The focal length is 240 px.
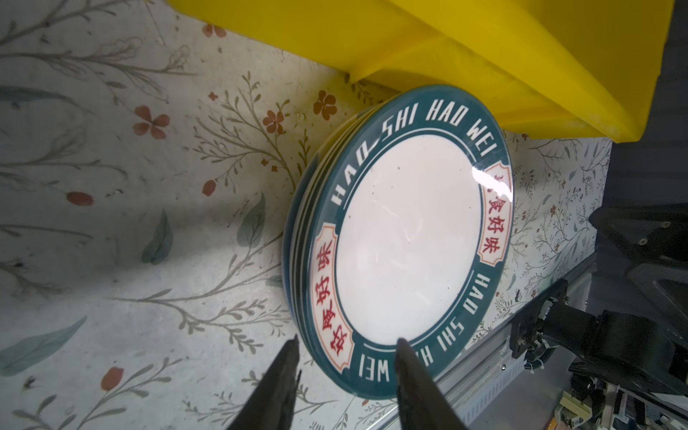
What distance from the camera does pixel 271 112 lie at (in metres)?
0.140

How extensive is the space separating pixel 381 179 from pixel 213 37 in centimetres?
11.3

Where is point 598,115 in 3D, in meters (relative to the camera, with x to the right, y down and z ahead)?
(0.159, -0.059, 0.151)

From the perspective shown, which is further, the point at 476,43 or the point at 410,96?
the point at 410,96

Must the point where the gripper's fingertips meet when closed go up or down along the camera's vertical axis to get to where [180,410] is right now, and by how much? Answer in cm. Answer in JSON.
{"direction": "down", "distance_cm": 5.5}

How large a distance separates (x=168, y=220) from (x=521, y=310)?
1.567 feet

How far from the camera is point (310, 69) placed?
0.148 meters

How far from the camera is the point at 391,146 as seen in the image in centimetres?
14.8

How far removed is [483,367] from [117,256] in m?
0.428

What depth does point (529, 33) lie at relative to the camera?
90 millimetres

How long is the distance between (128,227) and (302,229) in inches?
3.24

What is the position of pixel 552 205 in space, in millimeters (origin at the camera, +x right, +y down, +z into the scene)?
(329, -14, 382)

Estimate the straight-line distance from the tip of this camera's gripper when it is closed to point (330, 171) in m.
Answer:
0.074

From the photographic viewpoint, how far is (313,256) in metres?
0.118

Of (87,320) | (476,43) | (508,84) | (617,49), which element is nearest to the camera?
(476,43)

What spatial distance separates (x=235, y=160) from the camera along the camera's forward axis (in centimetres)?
13.4

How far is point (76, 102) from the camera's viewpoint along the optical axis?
0.326 ft

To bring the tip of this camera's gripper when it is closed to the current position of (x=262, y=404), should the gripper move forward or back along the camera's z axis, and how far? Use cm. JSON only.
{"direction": "back", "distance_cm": 3.0}

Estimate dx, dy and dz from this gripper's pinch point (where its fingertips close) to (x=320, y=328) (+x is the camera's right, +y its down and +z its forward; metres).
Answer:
(-0.012, 0.006, 0.037)

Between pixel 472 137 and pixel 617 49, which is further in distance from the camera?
pixel 617 49

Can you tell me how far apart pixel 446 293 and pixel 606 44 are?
26.5 centimetres

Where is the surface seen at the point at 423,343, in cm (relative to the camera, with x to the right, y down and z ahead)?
(6.5, 9.8, 19.8)

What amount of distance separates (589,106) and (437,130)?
0.083 m

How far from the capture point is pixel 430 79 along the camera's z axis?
152 millimetres

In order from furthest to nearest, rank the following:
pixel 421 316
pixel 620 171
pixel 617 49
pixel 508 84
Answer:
pixel 620 171
pixel 617 49
pixel 421 316
pixel 508 84

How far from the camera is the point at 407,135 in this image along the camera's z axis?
15.2 centimetres
